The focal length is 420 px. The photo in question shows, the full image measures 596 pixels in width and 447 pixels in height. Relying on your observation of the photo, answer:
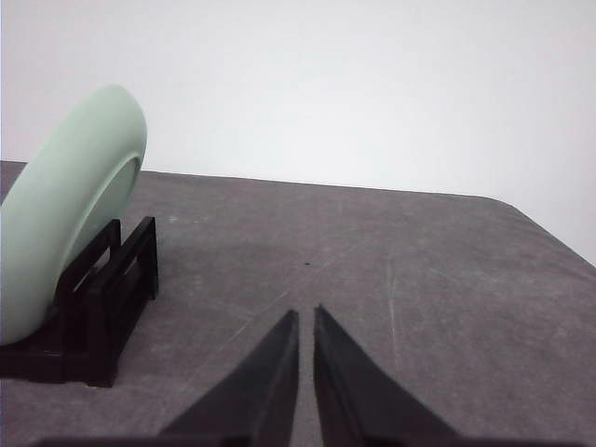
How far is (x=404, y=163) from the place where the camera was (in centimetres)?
74.4

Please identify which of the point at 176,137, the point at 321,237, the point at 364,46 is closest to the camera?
the point at 321,237

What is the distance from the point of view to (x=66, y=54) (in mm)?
658

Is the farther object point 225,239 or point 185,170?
point 185,170

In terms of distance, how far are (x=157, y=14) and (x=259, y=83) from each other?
0.178 metres

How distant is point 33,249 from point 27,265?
1.0 cm

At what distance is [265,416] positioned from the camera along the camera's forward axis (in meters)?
0.072

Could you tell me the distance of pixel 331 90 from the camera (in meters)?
0.693

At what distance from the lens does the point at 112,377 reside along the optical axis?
293mm

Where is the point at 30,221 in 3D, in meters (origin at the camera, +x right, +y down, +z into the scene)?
(-0.143, -0.001, 0.219)

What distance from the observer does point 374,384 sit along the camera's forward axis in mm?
82

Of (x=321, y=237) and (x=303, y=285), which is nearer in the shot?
(x=303, y=285)

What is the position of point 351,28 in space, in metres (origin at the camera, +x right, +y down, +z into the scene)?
(0.071, -0.302, 0.657)

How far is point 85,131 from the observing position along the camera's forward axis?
241 mm

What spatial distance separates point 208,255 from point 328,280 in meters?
0.139

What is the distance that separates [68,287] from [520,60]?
0.711 metres

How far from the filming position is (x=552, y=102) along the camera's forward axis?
2.315 feet
